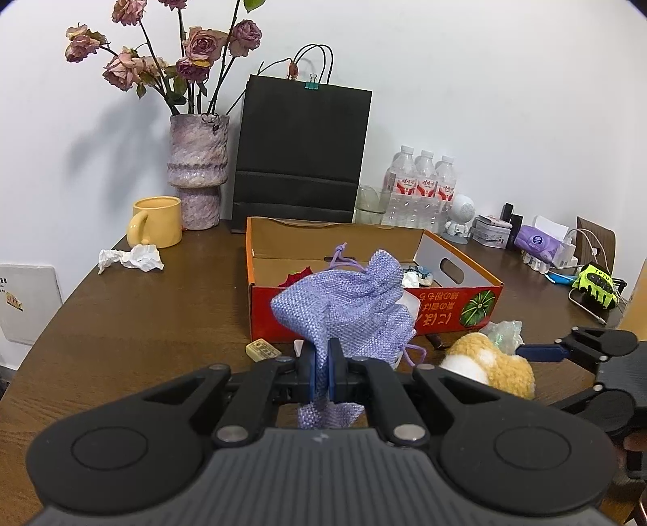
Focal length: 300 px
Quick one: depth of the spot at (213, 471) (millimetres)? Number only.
45
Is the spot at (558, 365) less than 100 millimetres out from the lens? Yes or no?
no
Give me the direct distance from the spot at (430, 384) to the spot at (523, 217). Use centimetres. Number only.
109.8
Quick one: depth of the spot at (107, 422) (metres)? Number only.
0.052
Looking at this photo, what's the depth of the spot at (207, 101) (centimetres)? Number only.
57.8
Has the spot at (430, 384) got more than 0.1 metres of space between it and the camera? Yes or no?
no
